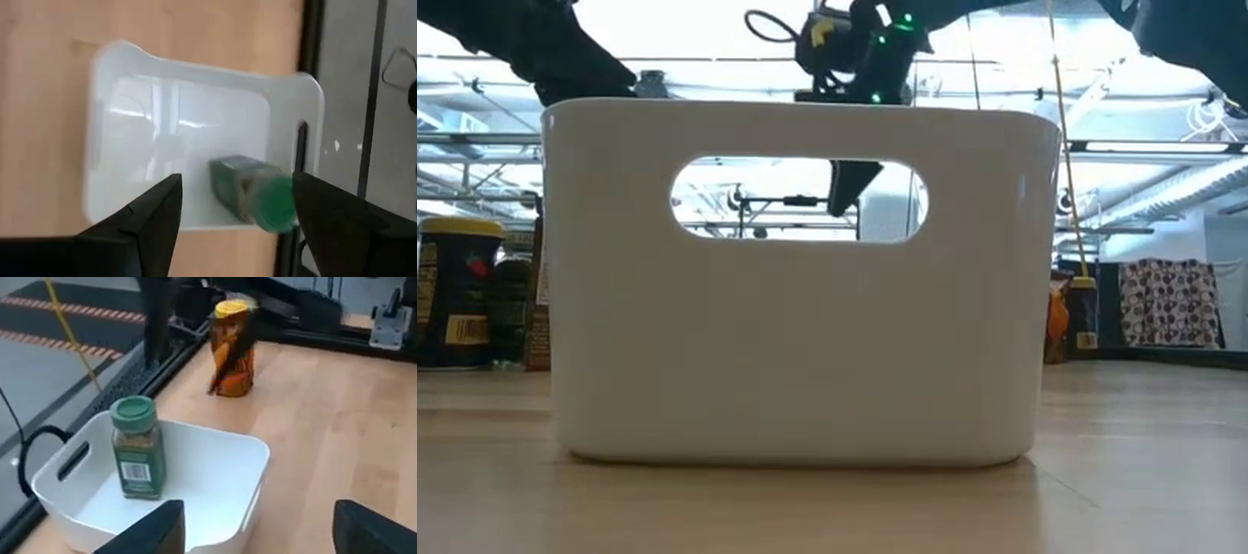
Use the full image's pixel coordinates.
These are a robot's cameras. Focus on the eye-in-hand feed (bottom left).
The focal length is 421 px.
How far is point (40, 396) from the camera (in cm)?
230.4
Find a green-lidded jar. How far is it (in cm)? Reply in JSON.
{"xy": [135, 446], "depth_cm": 41.6}
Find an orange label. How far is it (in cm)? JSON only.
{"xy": [244, 378], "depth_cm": 61.4}
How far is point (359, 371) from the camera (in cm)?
67.6
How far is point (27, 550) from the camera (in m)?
0.42
